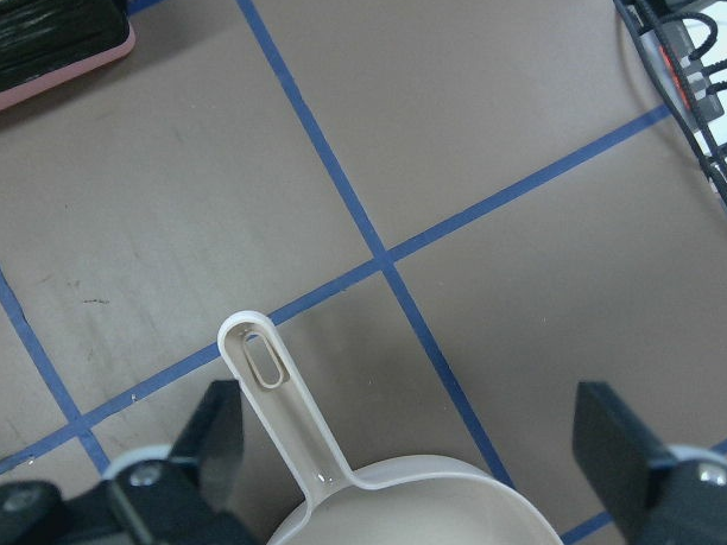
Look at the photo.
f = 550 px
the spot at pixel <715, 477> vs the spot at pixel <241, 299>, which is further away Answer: spot at pixel <241, 299>
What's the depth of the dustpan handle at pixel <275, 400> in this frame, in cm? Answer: 37.3
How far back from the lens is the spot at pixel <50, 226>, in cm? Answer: 37.0
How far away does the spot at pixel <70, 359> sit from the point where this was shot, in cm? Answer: 36.5
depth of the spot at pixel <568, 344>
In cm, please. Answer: 38.7
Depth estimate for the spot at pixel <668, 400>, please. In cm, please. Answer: 38.7
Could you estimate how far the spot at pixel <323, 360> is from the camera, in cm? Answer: 37.7
